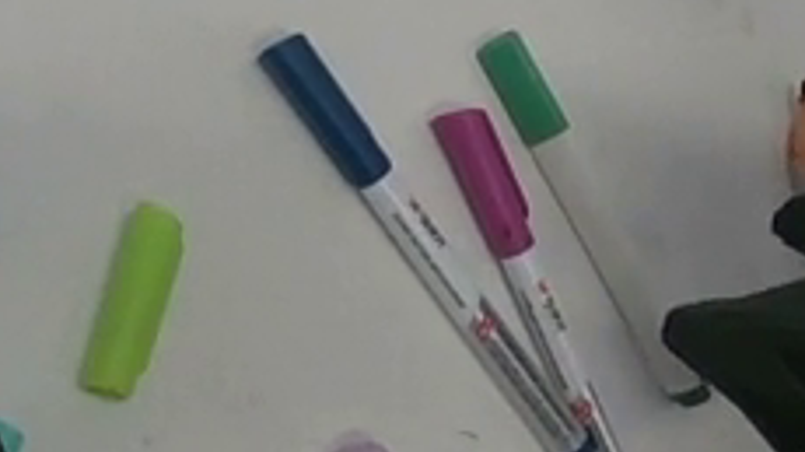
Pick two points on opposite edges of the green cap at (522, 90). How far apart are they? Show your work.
Real span ≈ 3.1 cm
Opposite edges: (493, 37), (548, 138)
Span in pixels = √((548 − 493)² + (138 − 37)²) = 115 px
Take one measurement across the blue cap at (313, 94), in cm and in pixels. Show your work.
Real span ≈ 4.1 cm
Opposite edges: (276, 41), (374, 182)
Span in pixels = √((374 − 276)² + (182 − 41)²) = 172 px
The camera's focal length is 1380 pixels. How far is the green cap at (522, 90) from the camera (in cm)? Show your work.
Distance = focal length × real span / span in pixels = 1380 × 3.1 / 115 = 37.2 cm
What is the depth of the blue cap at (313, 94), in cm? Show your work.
Distance = focal length × real span / span in pixels = 1380 × 4.1 / 172 = 32.9 cm
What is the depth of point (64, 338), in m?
0.291
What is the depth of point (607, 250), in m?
0.394
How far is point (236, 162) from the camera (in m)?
0.322
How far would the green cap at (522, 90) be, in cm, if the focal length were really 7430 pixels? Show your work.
Distance = focal length × real span / span in pixels = 7430 × 3.1 / 115 = 200.3 cm
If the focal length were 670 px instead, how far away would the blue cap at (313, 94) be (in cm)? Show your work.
Distance = focal length × real span / span in pixels = 670 × 4.1 / 172 = 16.0 cm
